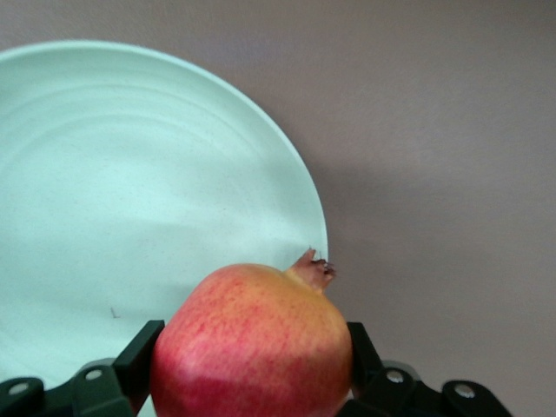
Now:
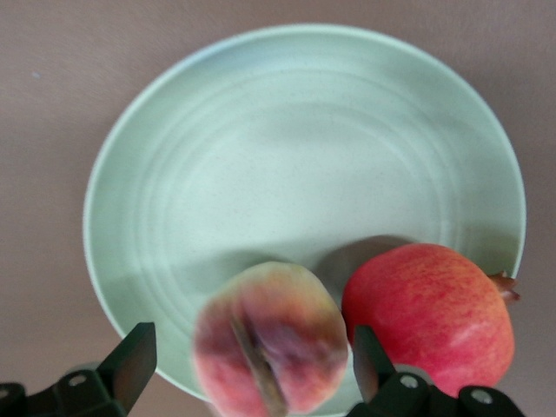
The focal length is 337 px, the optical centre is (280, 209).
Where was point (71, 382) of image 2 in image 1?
on the gripper
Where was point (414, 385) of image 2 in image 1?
on the gripper
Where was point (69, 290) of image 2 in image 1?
out of view
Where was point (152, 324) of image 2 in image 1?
on the gripper
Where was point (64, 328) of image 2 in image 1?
out of view
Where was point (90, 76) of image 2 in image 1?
out of view
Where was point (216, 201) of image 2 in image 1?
[69, 197]
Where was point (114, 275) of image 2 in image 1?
out of view
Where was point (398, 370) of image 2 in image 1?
on the gripper
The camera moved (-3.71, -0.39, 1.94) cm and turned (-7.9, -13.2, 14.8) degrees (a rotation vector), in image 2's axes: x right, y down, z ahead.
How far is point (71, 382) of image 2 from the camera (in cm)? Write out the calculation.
Match in image 1: it moves with the camera, so can't triangulate
Depth by eye ≈ 10.3 cm
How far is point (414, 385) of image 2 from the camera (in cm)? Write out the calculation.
Match in image 1: it moves with the camera, so can't triangulate
Depth by eye ≈ 10.1 cm
